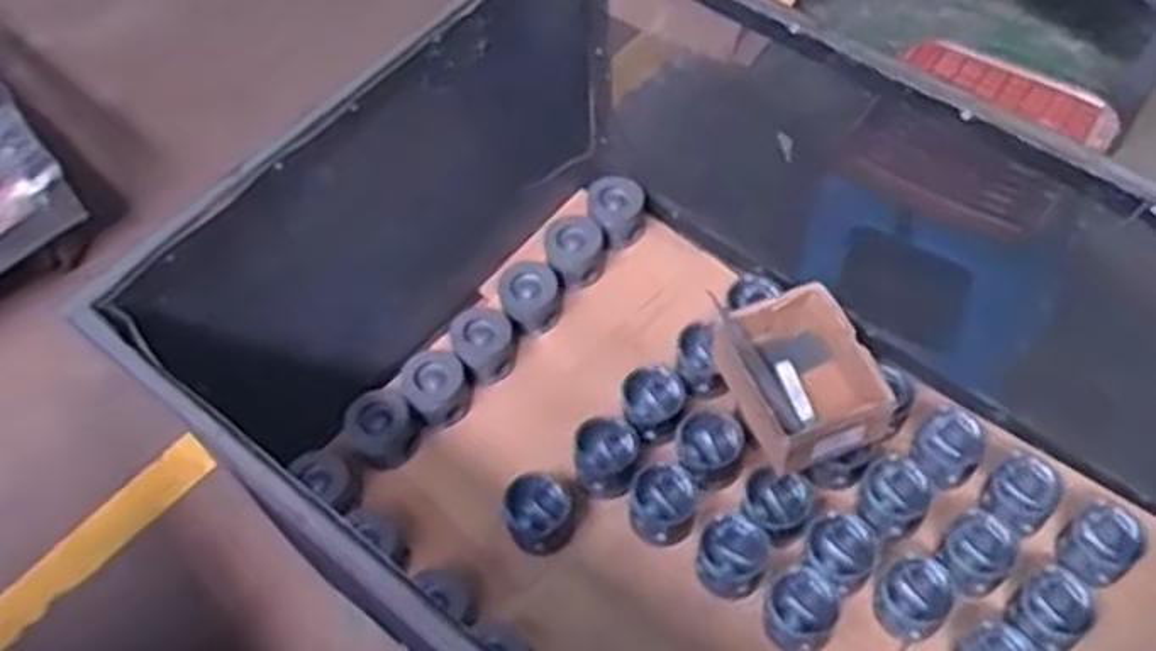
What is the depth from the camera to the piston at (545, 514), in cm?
140.0
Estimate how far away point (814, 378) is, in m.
1.349
